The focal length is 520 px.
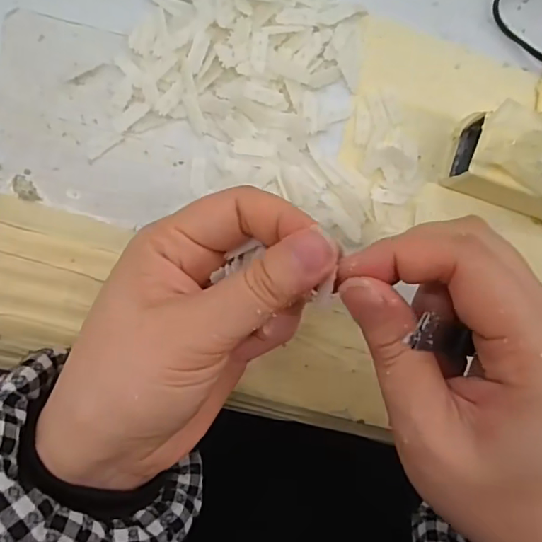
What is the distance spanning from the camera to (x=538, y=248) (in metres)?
0.26

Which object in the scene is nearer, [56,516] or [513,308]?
[513,308]

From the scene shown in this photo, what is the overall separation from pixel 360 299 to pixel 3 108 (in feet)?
0.62

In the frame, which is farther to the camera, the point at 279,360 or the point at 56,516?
the point at 279,360

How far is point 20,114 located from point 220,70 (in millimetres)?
94

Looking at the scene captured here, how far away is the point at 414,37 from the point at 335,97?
53mm

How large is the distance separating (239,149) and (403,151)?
0.265 feet

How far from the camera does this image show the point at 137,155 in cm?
25.0

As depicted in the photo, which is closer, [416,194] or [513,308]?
[513,308]

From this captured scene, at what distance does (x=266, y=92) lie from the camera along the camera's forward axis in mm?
241

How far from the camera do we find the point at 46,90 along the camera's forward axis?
9.66 inches

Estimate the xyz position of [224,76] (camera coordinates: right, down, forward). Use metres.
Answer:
(-0.021, -0.091, 0.247)

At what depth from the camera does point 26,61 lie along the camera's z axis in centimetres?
24.6

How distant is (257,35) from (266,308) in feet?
0.45

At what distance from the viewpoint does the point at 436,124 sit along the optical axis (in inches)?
10.16

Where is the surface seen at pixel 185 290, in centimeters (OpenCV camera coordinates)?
(-3.0, 0.7, 18.8)

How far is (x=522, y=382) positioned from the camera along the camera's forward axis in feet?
0.49

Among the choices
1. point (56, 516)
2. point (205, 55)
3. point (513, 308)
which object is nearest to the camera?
point (513, 308)

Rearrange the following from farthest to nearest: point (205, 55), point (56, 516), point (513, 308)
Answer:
point (205, 55)
point (56, 516)
point (513, 308)

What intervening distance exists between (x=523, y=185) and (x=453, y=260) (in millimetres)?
97

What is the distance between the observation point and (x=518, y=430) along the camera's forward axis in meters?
0.15

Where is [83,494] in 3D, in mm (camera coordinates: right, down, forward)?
(-67, 81, 194)

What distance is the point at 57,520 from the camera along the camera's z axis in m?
0.17
